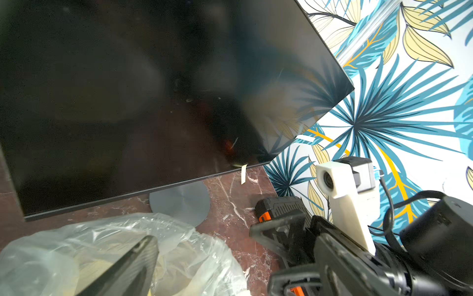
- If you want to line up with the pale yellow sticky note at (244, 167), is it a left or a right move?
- Right.
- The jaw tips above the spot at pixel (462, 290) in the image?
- Yes.
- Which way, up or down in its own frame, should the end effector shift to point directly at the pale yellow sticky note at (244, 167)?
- Down.
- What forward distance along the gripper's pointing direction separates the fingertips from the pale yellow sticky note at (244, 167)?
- 0.385 m.
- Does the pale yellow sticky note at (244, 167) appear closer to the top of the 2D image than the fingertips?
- Yes.
